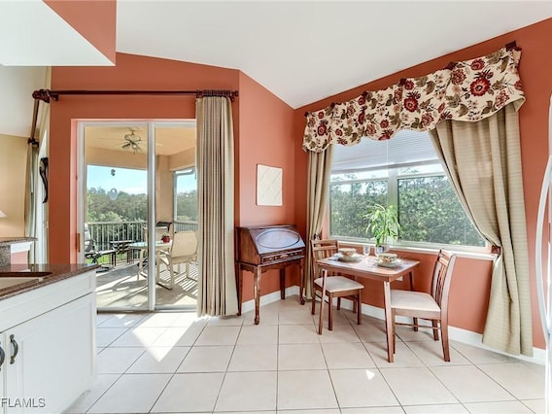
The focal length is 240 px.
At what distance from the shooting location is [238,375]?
72.8 inches

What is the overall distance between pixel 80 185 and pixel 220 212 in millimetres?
1738

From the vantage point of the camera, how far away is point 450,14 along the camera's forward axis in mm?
1816

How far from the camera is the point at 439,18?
187 cm

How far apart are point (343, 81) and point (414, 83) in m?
0.83

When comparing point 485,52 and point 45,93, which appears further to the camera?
point 45,93

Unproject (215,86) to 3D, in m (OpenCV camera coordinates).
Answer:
(-0.73, -1.47, 2.97)

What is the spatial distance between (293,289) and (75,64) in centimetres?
340

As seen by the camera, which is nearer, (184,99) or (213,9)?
(213,9)

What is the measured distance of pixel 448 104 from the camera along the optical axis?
214 cm

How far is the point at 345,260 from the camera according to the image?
2.50 m

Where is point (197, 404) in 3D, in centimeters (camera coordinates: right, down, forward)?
(-50, 129, 159)

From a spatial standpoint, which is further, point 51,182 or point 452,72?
point 51,182

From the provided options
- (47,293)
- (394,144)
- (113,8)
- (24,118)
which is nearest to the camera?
(47,293)

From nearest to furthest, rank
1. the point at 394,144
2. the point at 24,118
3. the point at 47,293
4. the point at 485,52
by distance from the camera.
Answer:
the point at 47,293 → the point at 485,52 → the point at 394,144 → the point at 24,118

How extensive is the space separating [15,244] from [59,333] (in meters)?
0.90

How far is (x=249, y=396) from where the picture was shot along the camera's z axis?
165 centimetres

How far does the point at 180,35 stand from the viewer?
248 cm

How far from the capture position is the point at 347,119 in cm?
297

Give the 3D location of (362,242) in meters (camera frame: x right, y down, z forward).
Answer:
(1.16, 0.47, 3.08)

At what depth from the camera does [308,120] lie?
11.2 feet

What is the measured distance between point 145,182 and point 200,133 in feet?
3.07

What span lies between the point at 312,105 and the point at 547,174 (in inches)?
113
